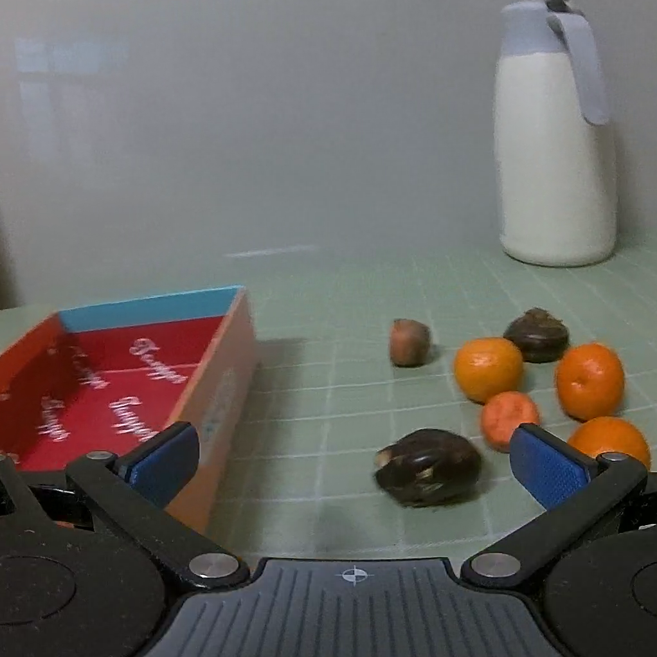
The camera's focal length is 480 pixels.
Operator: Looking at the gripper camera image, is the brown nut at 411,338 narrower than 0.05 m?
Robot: Yes
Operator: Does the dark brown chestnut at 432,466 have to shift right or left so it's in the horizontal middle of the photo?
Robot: Left
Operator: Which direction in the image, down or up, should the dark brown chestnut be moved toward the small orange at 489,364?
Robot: Up
